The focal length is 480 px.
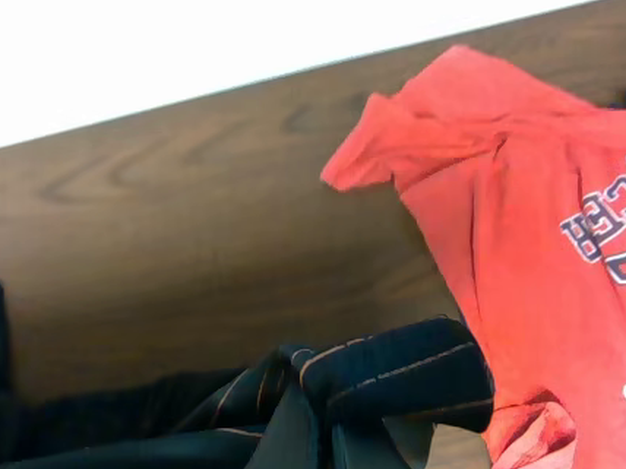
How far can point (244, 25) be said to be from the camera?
0.56 metres

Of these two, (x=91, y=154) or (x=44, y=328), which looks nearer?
(x=44, y=328)

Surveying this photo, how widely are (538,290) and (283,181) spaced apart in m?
0.31

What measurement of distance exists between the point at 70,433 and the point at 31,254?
0.23 m

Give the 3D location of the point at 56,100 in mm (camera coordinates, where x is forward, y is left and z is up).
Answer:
(610, 329, 173)

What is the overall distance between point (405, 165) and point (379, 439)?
1.654 feet

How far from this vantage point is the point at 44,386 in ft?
1.71

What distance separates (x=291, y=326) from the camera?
0.51 m

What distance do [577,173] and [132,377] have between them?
51.4 centimetres

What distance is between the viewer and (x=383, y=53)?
644 mm

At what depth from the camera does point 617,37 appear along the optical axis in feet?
1.96

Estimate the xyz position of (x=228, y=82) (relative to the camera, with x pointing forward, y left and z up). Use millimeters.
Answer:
(631, 111, 202)

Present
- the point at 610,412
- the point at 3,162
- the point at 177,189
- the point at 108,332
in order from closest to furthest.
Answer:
1. the point at 610,412
2. the point at 108,332
3. the point at 177,189
4. the point at 3,162

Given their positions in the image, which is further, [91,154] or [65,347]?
[91,154]

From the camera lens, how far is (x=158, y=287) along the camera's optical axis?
0.55 meters

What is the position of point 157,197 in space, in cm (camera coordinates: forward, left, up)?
(60.2, 19.6, 4.6)

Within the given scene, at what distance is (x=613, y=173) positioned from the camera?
1.524 feet

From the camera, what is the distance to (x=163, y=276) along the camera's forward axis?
555mm

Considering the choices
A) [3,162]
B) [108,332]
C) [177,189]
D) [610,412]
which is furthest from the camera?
[3,162]

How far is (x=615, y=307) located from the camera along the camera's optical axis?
427 mm

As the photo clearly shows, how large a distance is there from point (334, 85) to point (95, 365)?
44.9 cm

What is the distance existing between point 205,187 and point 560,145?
413mm

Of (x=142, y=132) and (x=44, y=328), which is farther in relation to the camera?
(x=142, y=132)
